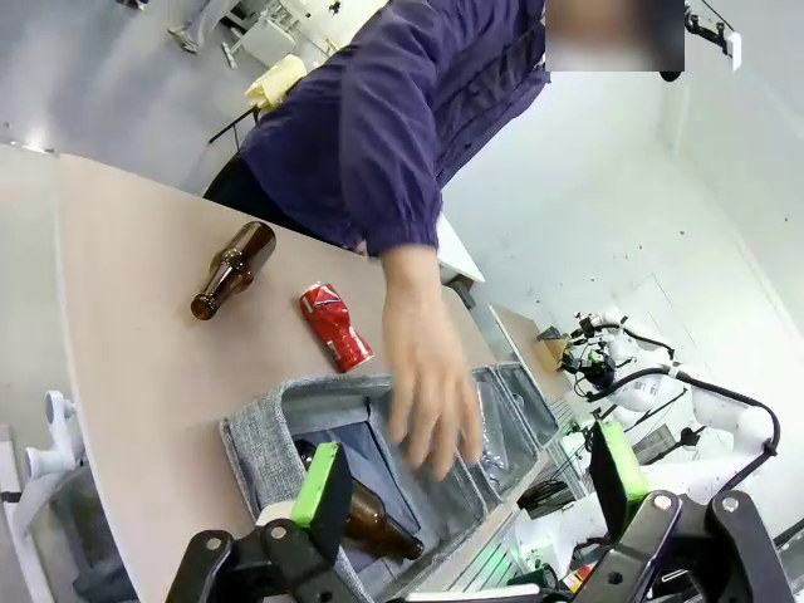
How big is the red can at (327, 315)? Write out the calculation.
Physical span: about 12.7 cm
Edges: (310, 287), (358, 365)
Span in the image = sqrt((358 - 310)^2 + (365 - 287)^2) = 92 px
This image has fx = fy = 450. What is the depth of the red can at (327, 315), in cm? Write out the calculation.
Distance from the camera = focal length * physical span / span in the image = 450 * 12.7 / 92 = 62.1 cm
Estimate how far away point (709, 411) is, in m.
0.983
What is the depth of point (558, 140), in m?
3.385
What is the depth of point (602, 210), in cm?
388.1
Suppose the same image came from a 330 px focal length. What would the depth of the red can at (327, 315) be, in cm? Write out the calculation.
Distance from the camera = focal length * physical span / span in the image = 330 * 12.7 / 92 = 45.6 cm
